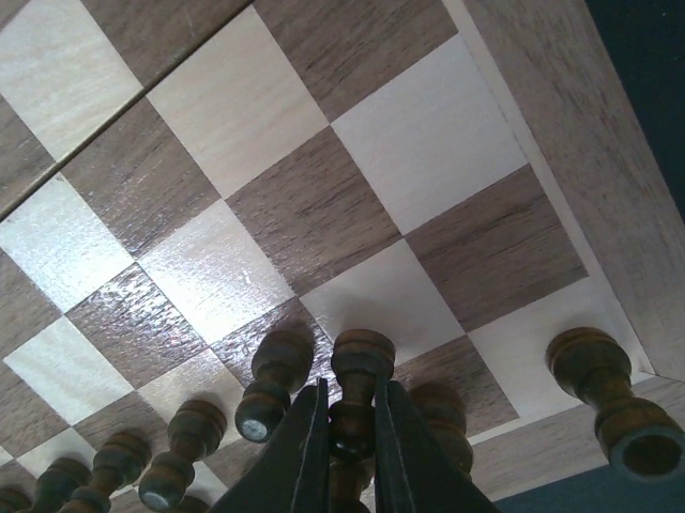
Along the viewing direction, how far away is the spot at pixel (42,296)? Round it.
=> 12 cm
Along the viewing direction, how far away is the spot at pixel (537,372)? Round it.
=> 10 cm
Along the viewing direction, how far away is the spot at pixel (59,257)? Round it.
=> 11 cm
Along the viewing direction, how far away is the spot at pixel (660,395)? Round it.
=> 10 cm
Along the viewing direction, how far away is the spot at pixel (168,155)? Round it.
=> 10 cm
Along the viewing direction, how far away is the spot at pixel (161,376)? Round it.
=> 12 cm
Depth to the spot at pixel (108,76), please. Round it.
=> 9 cm
